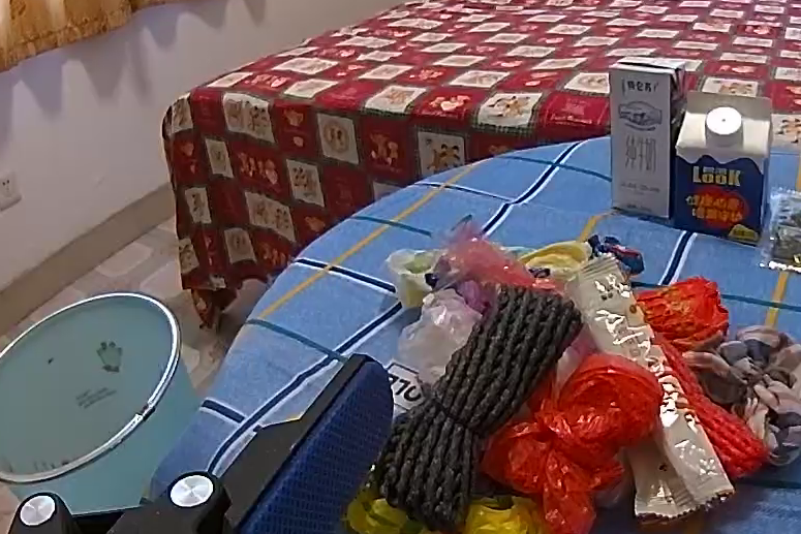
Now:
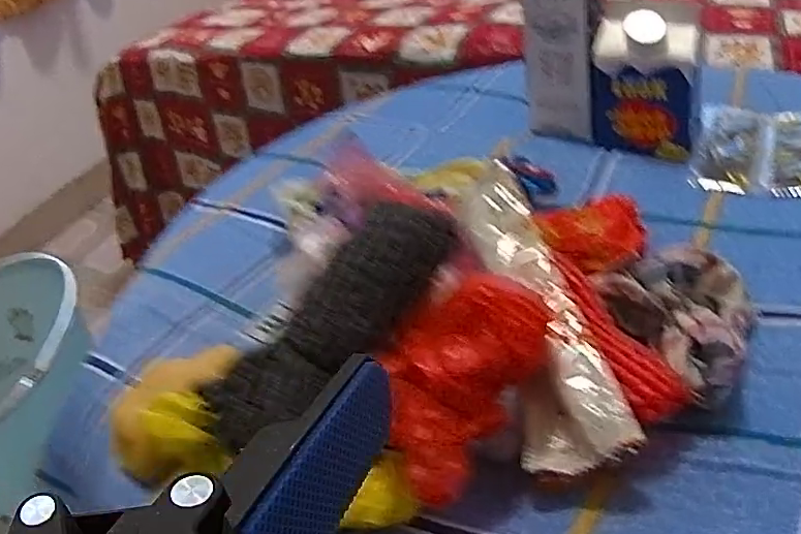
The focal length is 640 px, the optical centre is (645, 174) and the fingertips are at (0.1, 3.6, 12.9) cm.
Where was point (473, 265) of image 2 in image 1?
[591, 345]
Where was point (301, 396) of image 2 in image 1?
[453, 454]
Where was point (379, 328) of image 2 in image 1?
[516, 397]
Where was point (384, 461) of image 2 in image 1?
[514, 504]
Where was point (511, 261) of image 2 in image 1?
[620, 341]
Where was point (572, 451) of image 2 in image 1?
[671, 499]
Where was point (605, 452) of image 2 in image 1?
[701, 500]
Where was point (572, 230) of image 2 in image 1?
[662, 309]
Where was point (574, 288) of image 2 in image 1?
[672, 364]
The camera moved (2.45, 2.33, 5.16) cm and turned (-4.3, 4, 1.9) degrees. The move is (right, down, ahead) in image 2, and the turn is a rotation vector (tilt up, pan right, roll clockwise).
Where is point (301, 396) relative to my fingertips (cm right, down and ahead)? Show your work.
In image 1: (453, 454)
Lens distortion: too large to triangulate
Depth ≈ 17.8 cm
Right of the camera ≈ -11.2 cm
Down from the camera ≈ 7.2 cm
From the fingertips = (right, down, depth) − fingertips = (-11.2, 7.2, 17.8) − (0.1, 3.6, 12.9) = (-11.3, 3.6, 4.9) cm
Would closing now pinch that exact spot? no
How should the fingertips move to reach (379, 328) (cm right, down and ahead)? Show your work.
In image 1: (516, 397)
Lens distortion: too large to triangulate
Depth ≈ 20.7 cm
Right of the camera ≈ -9.3 cm
Down from the camera ≈ 5.4 cm
From the fingertips = (right, down, depth) − fingertips = (-9.3, 5.4, 20.7) − (0.1, 3.6, 12.9) = (-9.4, 1.8, 7.8) cm
Would closing now pinch that exact spot? no
